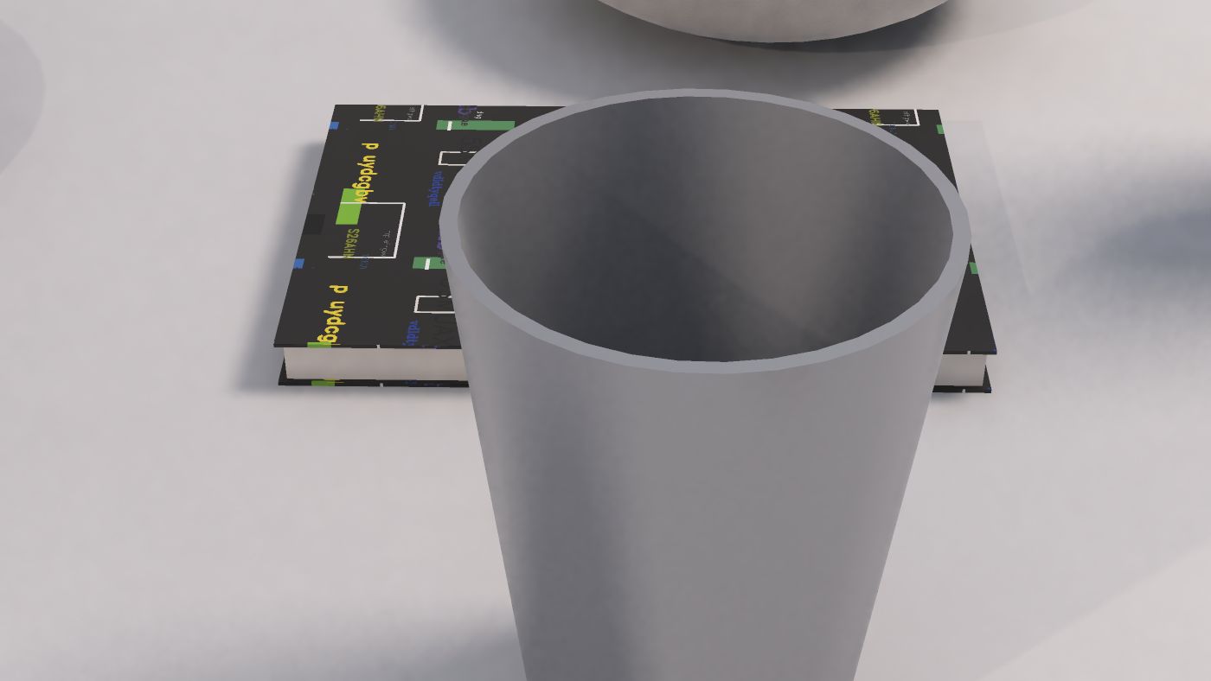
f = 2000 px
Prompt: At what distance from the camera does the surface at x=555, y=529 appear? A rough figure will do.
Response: Somewhere near 33 centimetres.

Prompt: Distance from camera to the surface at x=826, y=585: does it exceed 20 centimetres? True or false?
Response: True.

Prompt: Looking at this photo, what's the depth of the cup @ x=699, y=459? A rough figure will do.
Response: Approximately 31 centimetres.

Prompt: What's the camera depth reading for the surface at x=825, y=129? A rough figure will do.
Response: Close to 36 centimetres.

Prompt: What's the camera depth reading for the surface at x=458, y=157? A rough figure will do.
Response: About 55 centimetres from the camera.

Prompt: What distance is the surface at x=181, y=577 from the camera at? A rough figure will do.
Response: 43 centimetres, roughly.

